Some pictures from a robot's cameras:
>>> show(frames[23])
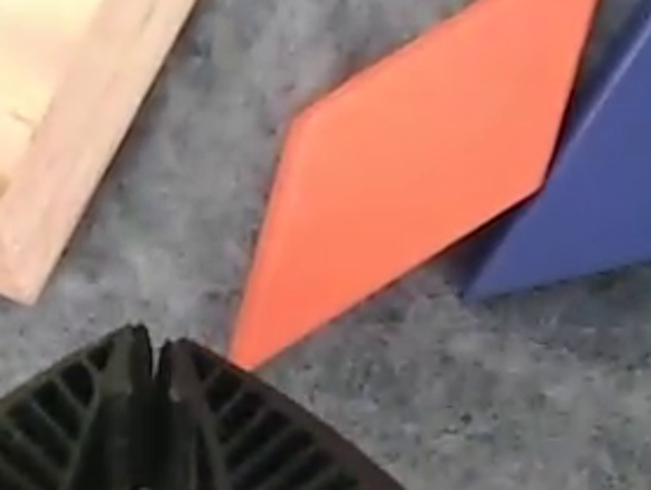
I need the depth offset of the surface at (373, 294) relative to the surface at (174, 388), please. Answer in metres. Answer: 0.041
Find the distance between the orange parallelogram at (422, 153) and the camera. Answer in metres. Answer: 0.145
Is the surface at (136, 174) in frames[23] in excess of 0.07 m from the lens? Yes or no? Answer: Yes
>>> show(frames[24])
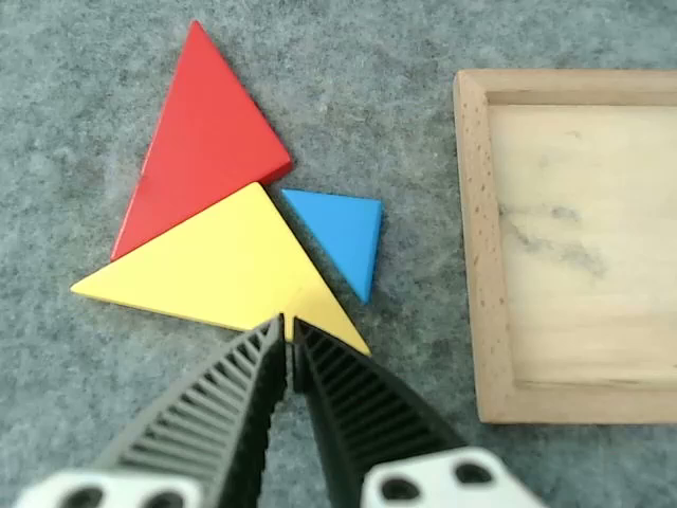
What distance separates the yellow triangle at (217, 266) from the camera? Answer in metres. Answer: 0.144
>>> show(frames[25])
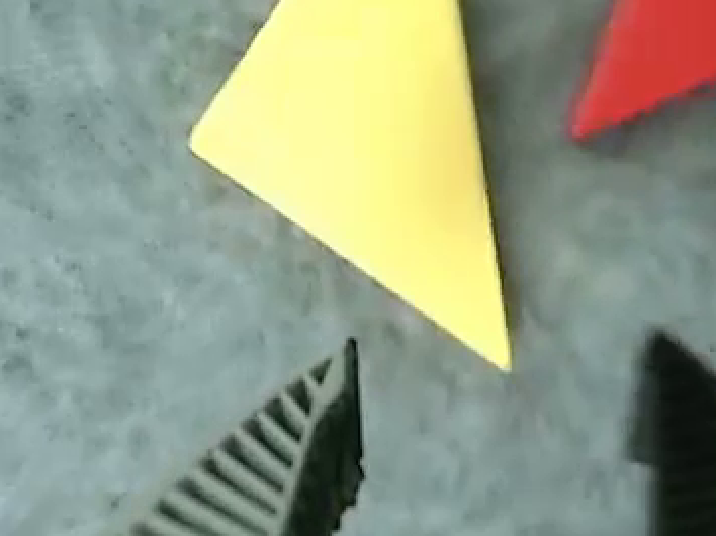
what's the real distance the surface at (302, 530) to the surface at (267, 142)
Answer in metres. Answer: 0.075
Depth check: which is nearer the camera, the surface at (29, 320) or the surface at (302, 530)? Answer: surface at (302, 530)
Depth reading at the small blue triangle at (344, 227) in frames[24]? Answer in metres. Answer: 0.146
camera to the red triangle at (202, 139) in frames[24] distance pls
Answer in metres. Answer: 0.155
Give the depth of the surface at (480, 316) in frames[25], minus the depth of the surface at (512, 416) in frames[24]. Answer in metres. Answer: 0.023
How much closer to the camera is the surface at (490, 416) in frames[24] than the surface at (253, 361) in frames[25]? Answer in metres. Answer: 0.030
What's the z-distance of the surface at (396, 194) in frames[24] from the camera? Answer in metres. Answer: 0.154
